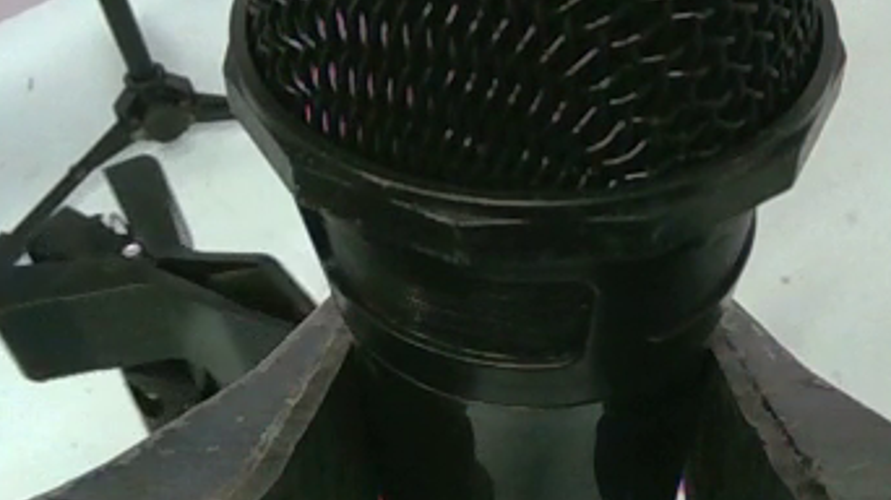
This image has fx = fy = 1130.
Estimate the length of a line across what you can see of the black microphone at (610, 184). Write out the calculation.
Real span ≈ 3.9 cm
Edges: (290, 184), (790, 184)
Apparent span = 790 - 290 = 500 px
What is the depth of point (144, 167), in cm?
26.0
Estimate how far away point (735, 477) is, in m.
0.10
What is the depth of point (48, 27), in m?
0.74
